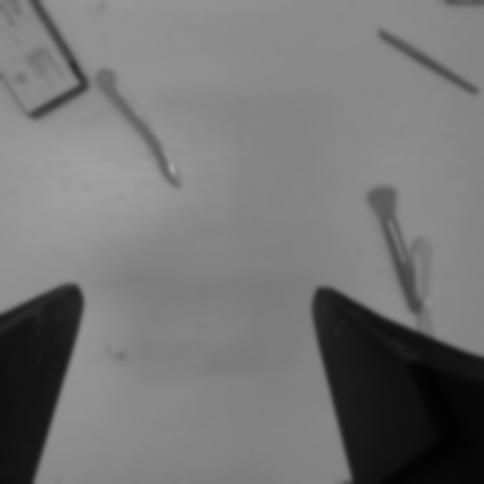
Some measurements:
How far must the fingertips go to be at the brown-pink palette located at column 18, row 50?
247 mm
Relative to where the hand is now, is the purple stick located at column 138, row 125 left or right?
Left
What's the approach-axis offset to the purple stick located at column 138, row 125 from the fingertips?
187 mm
